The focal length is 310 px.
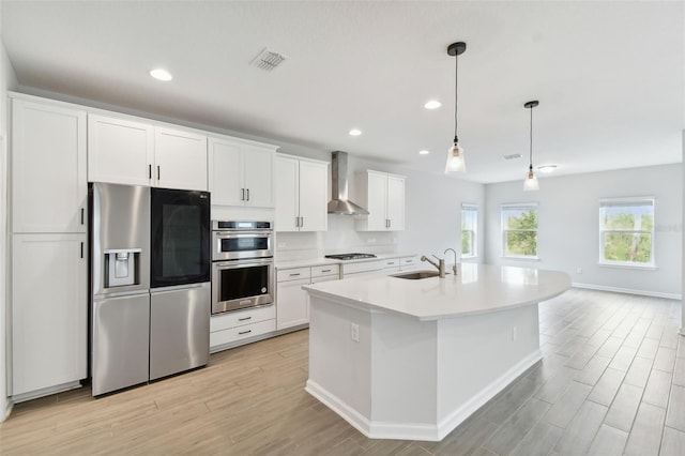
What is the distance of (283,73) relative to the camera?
2.51 metres

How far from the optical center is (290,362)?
10.5 ft

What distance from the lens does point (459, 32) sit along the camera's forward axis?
197 cm

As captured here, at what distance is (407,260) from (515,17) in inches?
166

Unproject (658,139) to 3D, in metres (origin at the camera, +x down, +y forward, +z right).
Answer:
(-1.26, 4.36, 4.50)

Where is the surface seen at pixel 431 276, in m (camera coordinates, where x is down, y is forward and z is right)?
(0.52, 3.29, 0.96)

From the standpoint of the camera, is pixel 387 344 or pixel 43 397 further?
pixel 43 397

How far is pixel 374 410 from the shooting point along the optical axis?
6.82ft

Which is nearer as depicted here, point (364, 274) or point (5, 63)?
point (5, 63)

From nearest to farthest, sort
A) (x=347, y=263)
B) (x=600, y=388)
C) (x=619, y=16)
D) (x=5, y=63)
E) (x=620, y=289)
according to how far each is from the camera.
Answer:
(x=619, y=16), (x=5, y=63), (x=600, y=388), (x=347, y=263), (x=620, y=289)

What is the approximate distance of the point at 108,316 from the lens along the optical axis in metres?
2.58

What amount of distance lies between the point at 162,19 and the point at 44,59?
4.02 feet

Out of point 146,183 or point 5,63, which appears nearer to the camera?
point 5,63

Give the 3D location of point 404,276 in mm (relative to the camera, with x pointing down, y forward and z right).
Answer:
(526, 3309, 665)

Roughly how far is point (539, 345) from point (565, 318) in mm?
1569

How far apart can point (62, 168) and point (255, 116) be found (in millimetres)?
1807

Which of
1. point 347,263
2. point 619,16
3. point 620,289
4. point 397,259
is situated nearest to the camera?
point 619,16

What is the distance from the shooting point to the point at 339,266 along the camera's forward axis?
4492 millimetres

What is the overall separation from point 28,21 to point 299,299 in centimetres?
341

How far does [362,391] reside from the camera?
213 centimetres

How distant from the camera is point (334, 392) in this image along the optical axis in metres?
2.38

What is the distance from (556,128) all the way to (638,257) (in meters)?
4.53

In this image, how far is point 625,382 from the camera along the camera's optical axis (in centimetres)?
275
